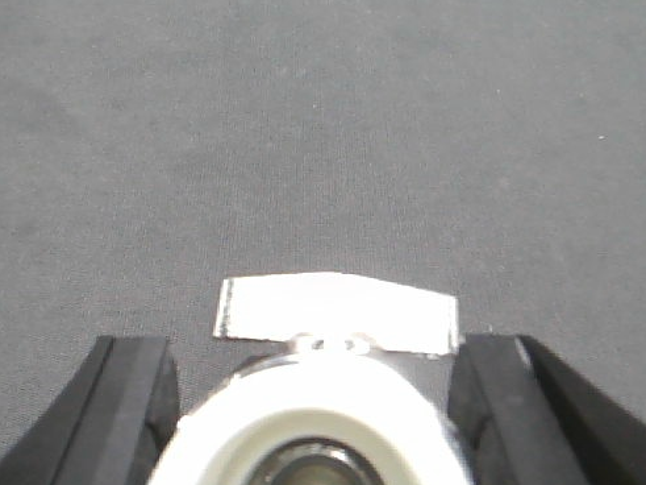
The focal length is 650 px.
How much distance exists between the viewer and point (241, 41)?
24.13 inches

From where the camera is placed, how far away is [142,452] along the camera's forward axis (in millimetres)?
90

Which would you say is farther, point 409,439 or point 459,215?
point 459,215

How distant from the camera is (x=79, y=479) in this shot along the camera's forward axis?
0.081m

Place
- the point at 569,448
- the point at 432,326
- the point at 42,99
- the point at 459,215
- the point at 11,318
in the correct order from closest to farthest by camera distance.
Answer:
the point at 569,448, the point at 432,326, the point at 11,318, the point at 459,215, the point at 42,99

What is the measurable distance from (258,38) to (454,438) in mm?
574

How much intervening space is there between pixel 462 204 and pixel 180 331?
0.224m

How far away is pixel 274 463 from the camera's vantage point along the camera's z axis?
94 mm

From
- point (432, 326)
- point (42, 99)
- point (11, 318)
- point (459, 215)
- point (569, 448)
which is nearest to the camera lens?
point (569, 448)

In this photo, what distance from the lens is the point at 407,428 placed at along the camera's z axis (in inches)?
3.63

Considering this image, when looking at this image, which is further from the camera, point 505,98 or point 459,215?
point 505,98

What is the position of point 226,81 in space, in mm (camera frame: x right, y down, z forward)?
(-86, -144, 573)

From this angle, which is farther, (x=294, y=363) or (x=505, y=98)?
(x=505, y=98)

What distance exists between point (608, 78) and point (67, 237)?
486 millimetres

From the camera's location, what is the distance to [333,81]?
0.580 meters

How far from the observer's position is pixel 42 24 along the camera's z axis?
2.024 ft

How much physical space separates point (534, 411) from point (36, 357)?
1.192 ft

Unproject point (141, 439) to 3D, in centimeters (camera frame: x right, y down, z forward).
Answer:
(-2.5, 2.7, 9.0)

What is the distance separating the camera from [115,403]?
93 mm

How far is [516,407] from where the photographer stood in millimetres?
94

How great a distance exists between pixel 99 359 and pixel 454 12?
63.5 centimetres

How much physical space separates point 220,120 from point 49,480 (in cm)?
47.9

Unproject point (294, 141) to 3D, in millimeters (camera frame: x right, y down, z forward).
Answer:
(-24, -82, 524)
